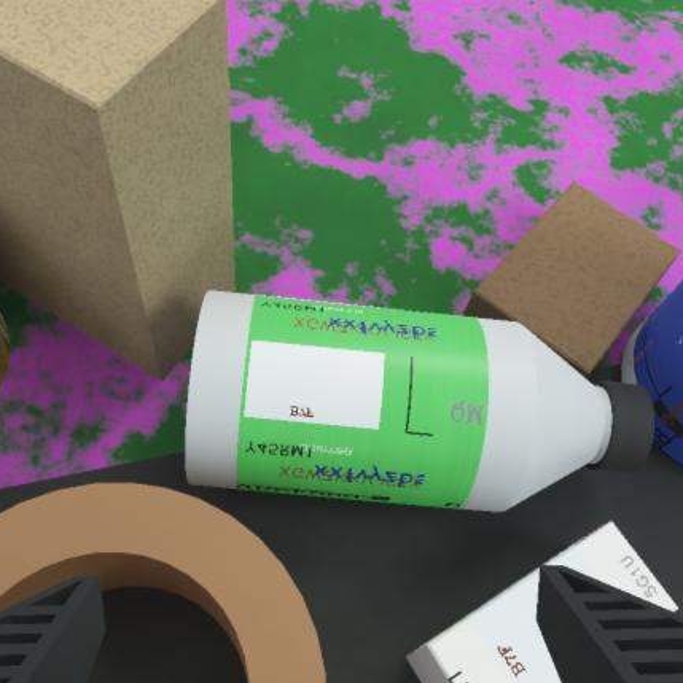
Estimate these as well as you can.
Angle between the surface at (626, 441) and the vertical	48°
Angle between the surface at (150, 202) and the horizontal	90°
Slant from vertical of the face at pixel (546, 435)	44°
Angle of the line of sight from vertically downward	30°
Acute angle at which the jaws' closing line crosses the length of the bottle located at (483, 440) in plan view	5°
